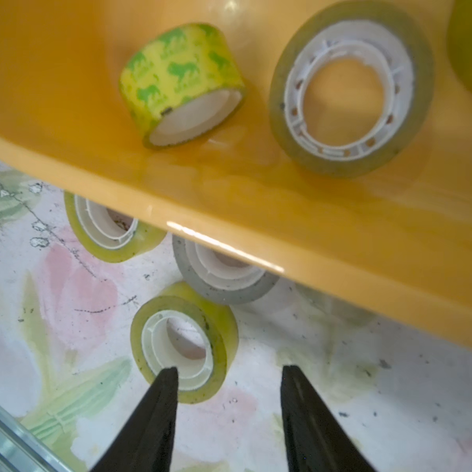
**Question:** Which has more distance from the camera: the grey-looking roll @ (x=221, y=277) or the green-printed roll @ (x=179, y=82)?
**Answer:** the grey-looking roll

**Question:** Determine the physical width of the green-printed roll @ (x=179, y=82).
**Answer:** 4 centimetres

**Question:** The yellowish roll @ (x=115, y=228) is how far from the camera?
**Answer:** 13 centimetres

